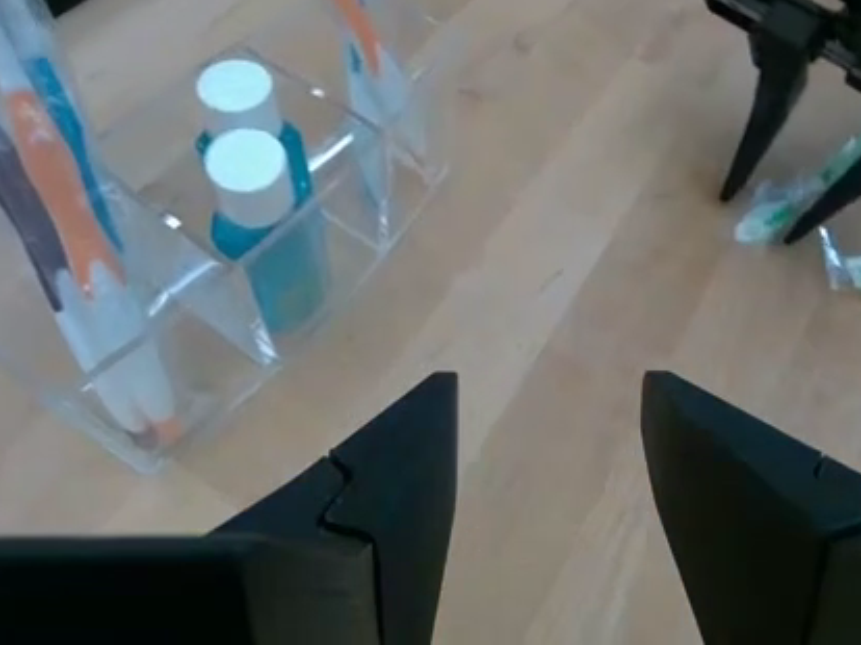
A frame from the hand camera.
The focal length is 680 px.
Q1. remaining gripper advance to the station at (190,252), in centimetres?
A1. 10.9 centimetres

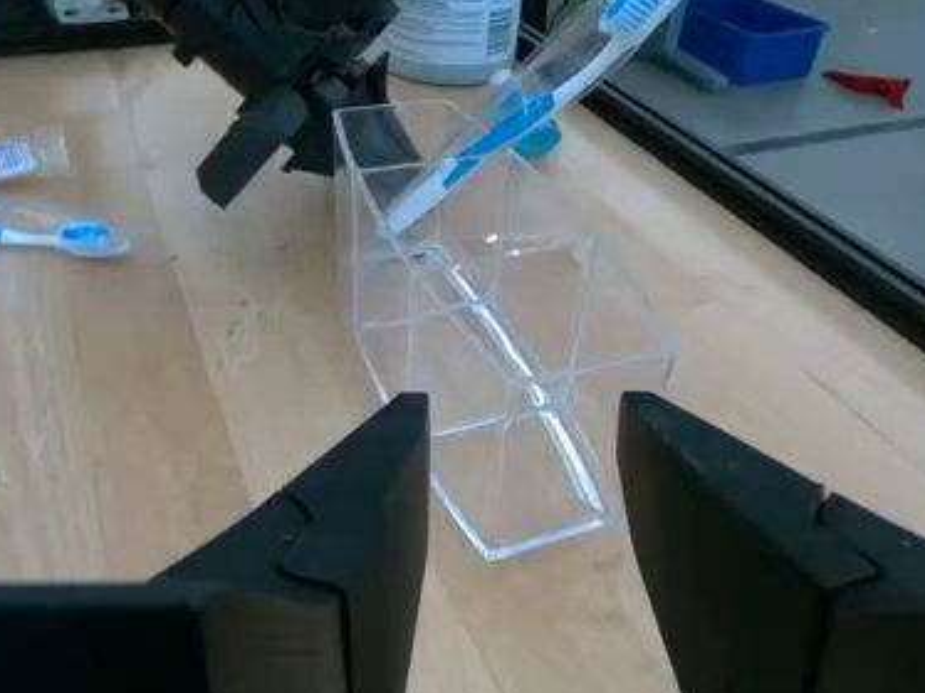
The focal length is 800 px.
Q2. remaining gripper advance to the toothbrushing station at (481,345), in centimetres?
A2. 21.6 centimetres

